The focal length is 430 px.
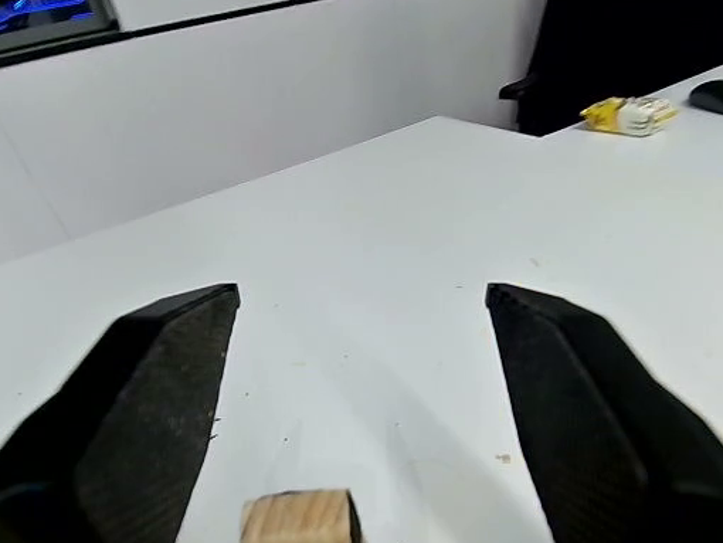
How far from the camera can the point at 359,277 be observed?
1.420 feet

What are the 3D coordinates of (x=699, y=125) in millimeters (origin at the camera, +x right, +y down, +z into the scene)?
(478, -207, 595)

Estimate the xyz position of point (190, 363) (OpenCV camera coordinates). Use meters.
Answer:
(-0.031, 0.017, 0.080)

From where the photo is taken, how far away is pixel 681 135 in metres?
0.578

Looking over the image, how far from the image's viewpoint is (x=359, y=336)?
36.4 cm

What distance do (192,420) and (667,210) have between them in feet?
1.651

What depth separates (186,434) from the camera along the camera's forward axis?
77mm

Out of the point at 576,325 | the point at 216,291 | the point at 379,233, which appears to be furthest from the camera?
the point at 379,233

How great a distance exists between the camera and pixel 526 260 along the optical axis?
1.333 feet

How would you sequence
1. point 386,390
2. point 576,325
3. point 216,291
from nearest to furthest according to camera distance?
point 576,325, point 216,291, point 386,390

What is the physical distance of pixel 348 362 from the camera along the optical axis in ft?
1.121

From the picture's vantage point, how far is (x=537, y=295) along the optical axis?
0.089 metres

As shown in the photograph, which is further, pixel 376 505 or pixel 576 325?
pixel 376 505

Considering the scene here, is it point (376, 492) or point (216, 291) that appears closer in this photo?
point (216, 291)

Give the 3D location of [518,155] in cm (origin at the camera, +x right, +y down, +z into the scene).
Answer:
(22.6, -16.8, 61.3)

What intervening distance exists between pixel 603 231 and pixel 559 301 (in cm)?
39.8

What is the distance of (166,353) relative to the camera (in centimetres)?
7.2

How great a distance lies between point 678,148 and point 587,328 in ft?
2.066

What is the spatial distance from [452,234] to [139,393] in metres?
0.428

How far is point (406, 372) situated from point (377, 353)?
31 mm

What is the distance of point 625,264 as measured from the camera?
37.7 centimetres

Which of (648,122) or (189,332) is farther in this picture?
(648,122)

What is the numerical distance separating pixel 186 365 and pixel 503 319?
0.214 ft
